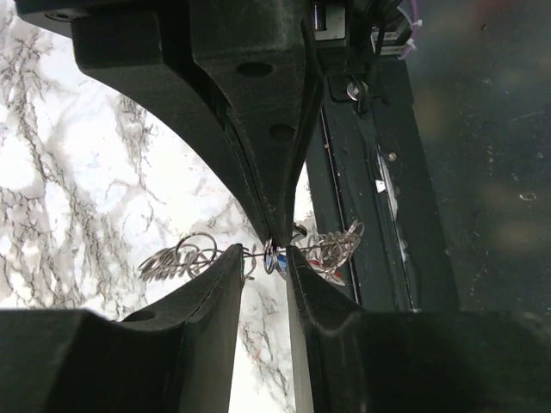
dist the spot at pixel (x=40, y=35) to the spot at pixel (x=243, y=35)?
A. 27.1cm
B. 15.4cm
C. 47.9cm
D. 84.4cm
Answer: C
Camera distance of the spot at pixel (x=285, y=35)?
A. 3.3cm
B. 6.4cm
C. 12.2cm
Answer: B
How far back is the spot at pixel (x=68, y=206) relative to the spot at pixel (x=243, y=35), as seen by the camera?
A. 18.8cm
B. 31.1cm
C. 11.4cm
Answer: B
quick q: the spot at pixel (x=193, y=366) farther from cam than the spot at pixel (x=286, y=352)?
A. Yes
B. No
Answer: B
For the log: distance between the spot at pixel (x=68, y=206) and the spot at pixel (x=162, y=217)?
A. 10.4cm
B. 4.9cm
Answer: A
